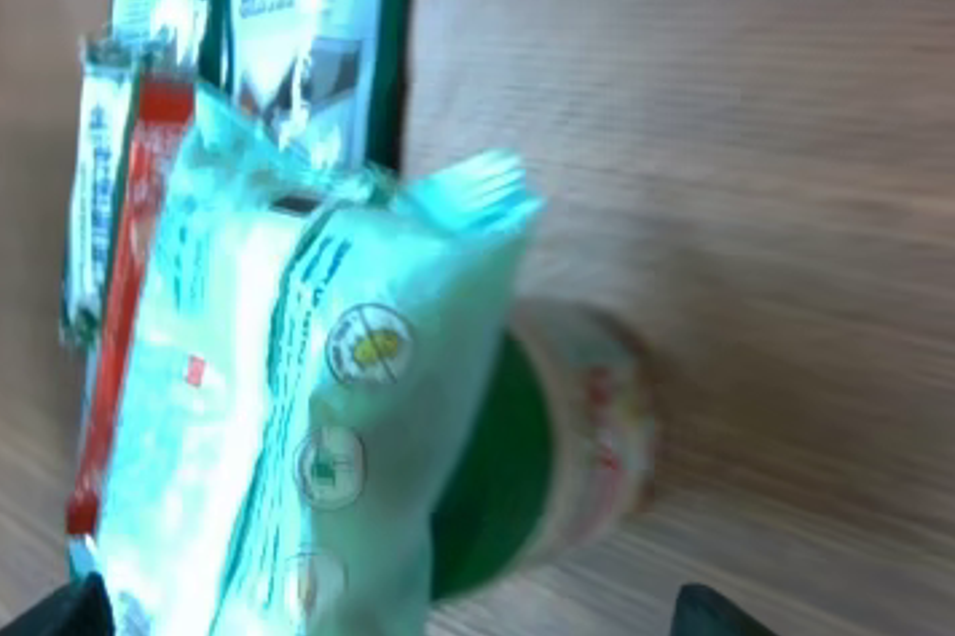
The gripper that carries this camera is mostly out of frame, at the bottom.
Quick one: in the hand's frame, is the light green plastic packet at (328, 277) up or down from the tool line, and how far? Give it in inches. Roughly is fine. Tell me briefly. Shift 1 inch up.
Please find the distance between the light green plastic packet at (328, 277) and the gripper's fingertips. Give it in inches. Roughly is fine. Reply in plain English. Straight-line range from the fingertips to the light green plastic packet: 2 inches.
